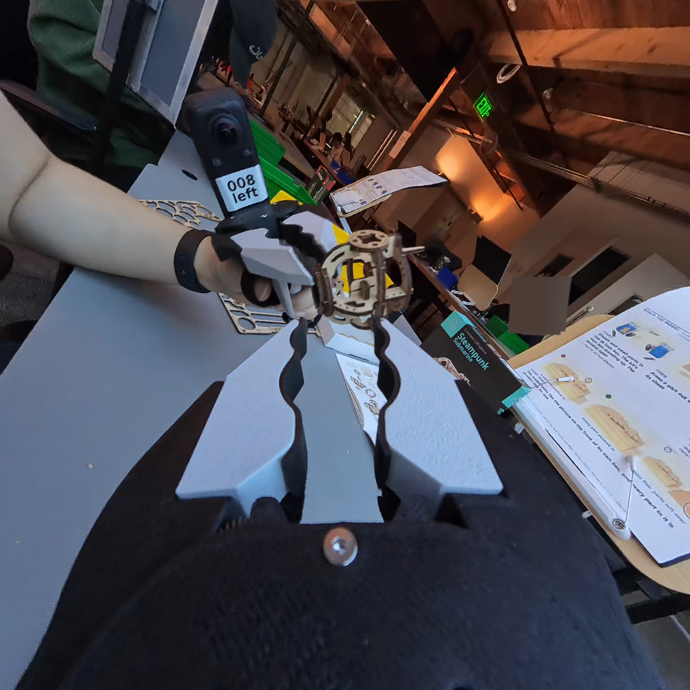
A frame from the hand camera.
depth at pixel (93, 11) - 74 centimeters
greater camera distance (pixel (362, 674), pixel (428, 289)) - pixel (428, 289)
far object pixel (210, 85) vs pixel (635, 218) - pixel (635, 218)
